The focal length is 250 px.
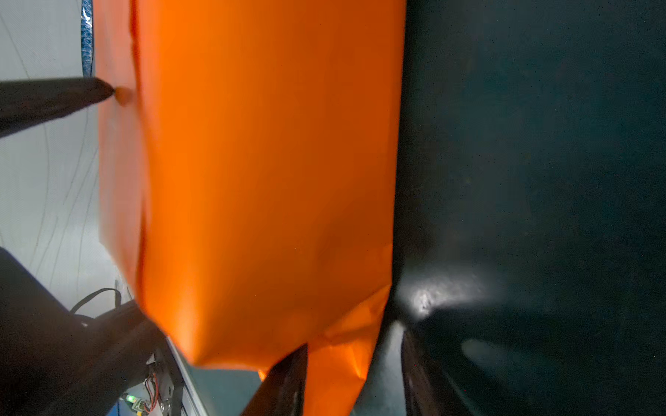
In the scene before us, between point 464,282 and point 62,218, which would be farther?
point 62,218

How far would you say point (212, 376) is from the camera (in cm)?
25.2

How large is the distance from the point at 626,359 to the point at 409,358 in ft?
0.192

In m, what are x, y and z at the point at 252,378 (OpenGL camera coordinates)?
(-0.061, -0.122, -0.199)

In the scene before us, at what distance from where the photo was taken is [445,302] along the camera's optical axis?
0.092m

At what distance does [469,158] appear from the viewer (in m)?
0.084

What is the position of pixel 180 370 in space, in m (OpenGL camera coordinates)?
(-0.179, -0.181, -0.315)

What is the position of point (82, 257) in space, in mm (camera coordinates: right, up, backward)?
(-502, -93, -545)

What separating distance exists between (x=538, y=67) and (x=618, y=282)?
60mm

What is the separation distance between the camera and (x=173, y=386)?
1.005ft

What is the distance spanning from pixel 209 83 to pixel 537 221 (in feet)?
0.310

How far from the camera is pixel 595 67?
0.198ft

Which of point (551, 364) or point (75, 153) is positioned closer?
point (551, 364)

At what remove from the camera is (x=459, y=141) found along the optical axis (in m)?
0.085

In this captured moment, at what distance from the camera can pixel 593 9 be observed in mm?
60

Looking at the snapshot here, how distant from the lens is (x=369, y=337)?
0.104m

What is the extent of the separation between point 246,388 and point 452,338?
18.2cm

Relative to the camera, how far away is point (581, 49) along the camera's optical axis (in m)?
0.062

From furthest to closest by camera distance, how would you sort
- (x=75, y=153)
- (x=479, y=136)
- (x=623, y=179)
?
1. (x=75, y=153)
2. (x=479, y=136)
3. (x=623, y=179)

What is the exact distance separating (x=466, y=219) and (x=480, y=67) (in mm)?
49

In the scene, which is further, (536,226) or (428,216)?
(428,216)

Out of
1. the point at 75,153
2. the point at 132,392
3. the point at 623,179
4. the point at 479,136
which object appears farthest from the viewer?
the point at 75,153
